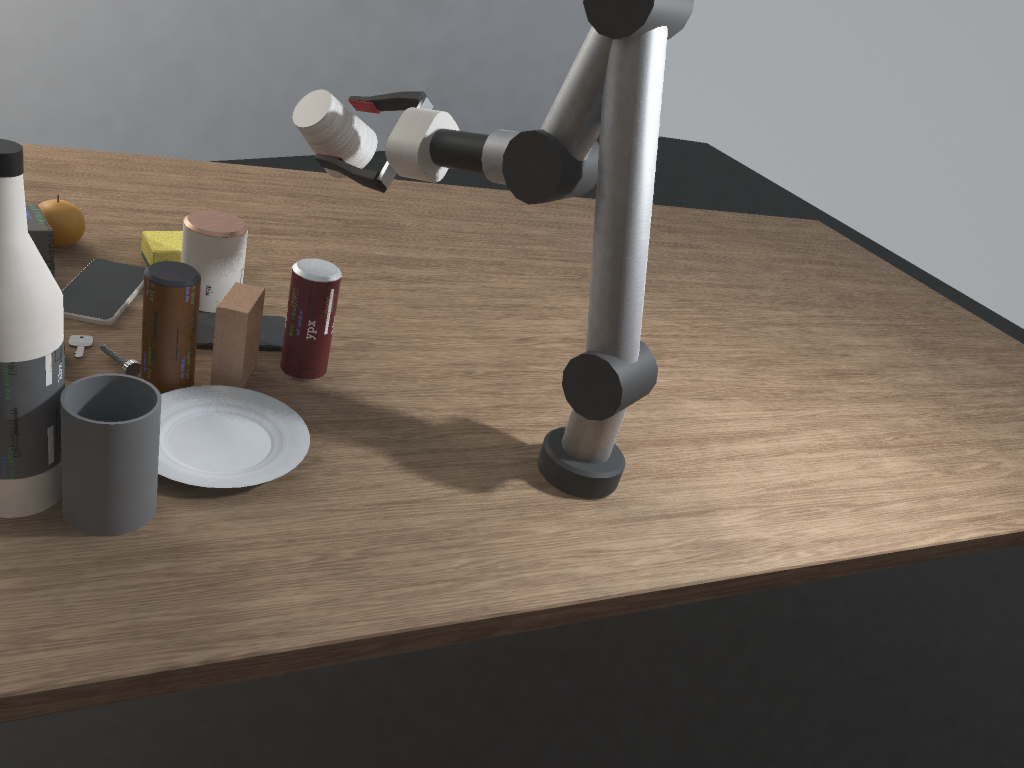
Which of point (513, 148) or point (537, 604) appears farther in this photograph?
point (513, 148)

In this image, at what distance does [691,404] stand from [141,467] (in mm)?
722

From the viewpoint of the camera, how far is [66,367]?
0.900 metres

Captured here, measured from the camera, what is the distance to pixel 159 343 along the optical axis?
2.832 feet

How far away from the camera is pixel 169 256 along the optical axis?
43.71 inches

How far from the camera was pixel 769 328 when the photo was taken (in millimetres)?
1481

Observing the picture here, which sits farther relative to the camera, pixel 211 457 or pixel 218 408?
pixel 218 408

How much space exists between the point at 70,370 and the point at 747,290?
3.840ft

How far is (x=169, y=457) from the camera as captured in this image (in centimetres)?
80.6

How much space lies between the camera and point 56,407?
688 mm

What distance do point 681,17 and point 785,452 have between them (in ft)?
1.903

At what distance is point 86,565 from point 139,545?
44 millimetres

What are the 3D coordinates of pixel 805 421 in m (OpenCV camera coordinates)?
(0.413, 0.053, 1.210)

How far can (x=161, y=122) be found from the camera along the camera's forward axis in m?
3.509

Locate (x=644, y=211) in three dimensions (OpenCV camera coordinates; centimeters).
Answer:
(12.6, -16.4, 81.5)

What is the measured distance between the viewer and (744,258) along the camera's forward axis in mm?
1786

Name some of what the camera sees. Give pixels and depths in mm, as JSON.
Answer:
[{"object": "plate", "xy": [228, 437], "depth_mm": 859}, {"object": "bolt", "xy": [125, 364], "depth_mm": 902}]

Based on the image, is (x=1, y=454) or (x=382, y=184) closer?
(x=1, y=454)
